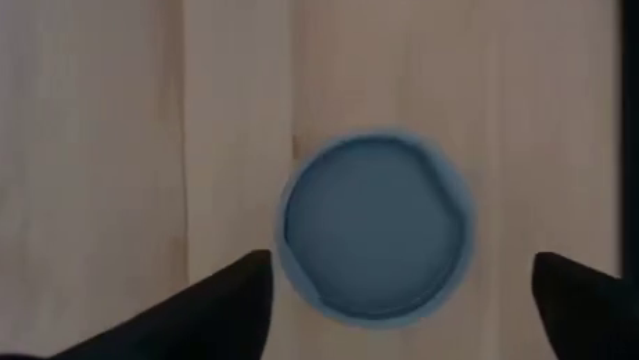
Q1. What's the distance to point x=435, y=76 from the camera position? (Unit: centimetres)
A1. Roughly 20.9 cm.

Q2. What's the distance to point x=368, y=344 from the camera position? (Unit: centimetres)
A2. Roughly 20.7 cm.

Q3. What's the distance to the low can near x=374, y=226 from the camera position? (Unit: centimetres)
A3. Roughly 15.7 cm.

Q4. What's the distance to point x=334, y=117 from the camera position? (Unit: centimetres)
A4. Roughly 20.9 cm.

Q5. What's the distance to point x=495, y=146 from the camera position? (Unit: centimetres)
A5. Roughly 20.8 cm.

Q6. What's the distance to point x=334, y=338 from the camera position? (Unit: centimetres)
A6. Roughly 20.7 cm.

